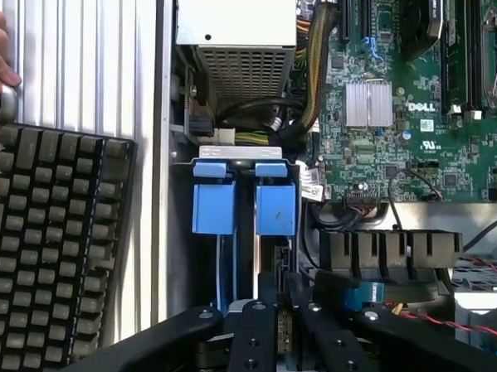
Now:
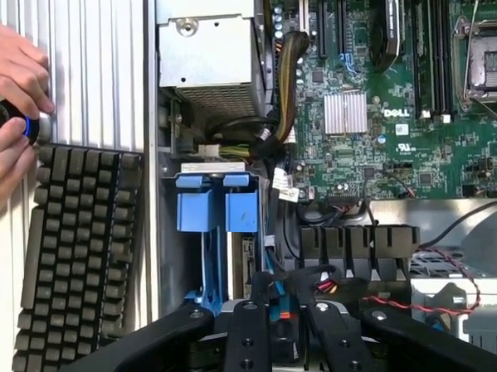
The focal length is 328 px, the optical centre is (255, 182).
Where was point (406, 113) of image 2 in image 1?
[431, 108]
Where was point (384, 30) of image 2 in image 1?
[424, 9]
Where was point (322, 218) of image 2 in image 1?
[340, 221]
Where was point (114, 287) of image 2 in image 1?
[91, 300]
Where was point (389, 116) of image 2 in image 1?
[413, 110]
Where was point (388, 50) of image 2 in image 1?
[429, 31]
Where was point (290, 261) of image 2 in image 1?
[314, 270]
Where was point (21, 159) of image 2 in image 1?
out of view
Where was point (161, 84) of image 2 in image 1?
[178, 41]
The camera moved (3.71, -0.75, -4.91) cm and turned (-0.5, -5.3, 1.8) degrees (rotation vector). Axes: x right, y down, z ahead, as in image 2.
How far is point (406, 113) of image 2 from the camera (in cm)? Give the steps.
In image 1: (431, 108)
Lens distortion: small
Without the rotation = (431, 108) rotated by (0.5, 5.3, -1.8) degrees = (470, 94)
Parallax in x = 470 - 406 = 64 px
Pixels from centre = 470 - 255 = 215 px
Depth = (focal length * move right - pixels from centre * move ahead) / parallax = (328 * 3.71 - 215 * (-4.91)) / 64 = (1216.88 - (-1055.65)) / 64 = 2272.53 / 64 = 35.5 cm
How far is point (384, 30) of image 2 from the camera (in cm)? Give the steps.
In image 1: (424, 9)
Lens distortion: small
Without the rotation = (424, 9) rotated by (0.5, 5.3, -1.8) degrees = (459, -10)
Parallax in x = 459 - 384 = 75 px
Pixels from centre = 459 - 255 = 204 px
Depth = (focal length * move right - pixels from centre * move ahead) / parallax = (328 * 3.71 - 204 * (-4.91)) / 75 = (1216.88 - (-1001.64)) / 75 = 2218.52 / 75 = 29.6 cm
